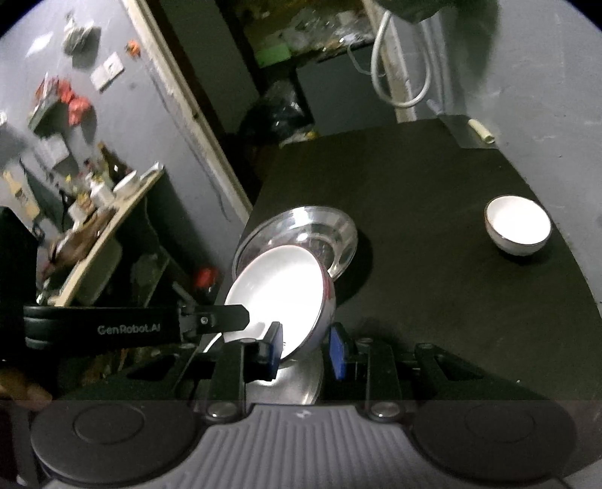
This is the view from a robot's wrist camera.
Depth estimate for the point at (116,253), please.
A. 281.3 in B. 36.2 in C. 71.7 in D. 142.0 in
B
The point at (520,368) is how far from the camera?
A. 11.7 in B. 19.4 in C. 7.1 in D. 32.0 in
C
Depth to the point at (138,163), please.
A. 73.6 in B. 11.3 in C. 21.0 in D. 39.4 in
D
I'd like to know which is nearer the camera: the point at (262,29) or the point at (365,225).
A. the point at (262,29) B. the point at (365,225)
B
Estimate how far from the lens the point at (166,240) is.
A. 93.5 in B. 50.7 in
B
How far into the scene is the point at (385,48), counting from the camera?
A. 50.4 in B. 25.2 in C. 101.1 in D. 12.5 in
B
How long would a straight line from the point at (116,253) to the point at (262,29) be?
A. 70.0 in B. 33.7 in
A
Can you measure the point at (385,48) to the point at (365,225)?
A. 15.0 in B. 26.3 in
B
